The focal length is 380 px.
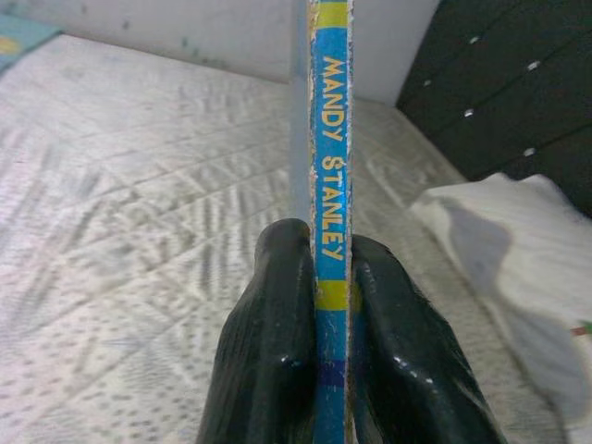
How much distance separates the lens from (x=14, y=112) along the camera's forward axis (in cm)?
79.8

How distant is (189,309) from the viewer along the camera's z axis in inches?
20.98

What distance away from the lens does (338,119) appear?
0.244ft

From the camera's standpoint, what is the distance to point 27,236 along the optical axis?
0.554 metres

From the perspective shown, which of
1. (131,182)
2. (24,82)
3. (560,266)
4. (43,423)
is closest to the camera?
(43,423)

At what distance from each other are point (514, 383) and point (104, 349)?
0.615m

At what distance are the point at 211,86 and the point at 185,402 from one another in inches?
40.78

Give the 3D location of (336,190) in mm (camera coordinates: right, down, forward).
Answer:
(7, -6, 74)

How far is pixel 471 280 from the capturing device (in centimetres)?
74.7

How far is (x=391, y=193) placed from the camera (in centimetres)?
100.3

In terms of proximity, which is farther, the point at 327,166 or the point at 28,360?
the point at 28,360

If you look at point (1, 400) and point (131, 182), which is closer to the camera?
point (1, 400)

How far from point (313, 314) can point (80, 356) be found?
1.570 ft

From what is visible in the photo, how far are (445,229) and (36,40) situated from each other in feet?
4.136

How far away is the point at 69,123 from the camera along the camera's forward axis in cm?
82.3

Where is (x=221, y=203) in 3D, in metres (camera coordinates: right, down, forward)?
(-0.156, -0.035, 0.748)

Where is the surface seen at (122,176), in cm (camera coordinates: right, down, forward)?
(-34.7, -8.9, 73.0)

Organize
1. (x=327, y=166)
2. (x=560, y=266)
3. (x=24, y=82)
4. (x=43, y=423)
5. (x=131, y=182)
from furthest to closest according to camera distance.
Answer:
(x=24, y=82) → (x=131, y=182) → (x=560, y=266) → (x=43, y=423) → (x=327, y=166)

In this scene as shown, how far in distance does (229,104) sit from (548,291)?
0.949 m

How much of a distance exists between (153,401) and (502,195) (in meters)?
0.770

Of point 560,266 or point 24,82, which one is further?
point 24,82

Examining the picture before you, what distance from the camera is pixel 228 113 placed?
1099 millimetres

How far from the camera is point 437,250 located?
856 mm
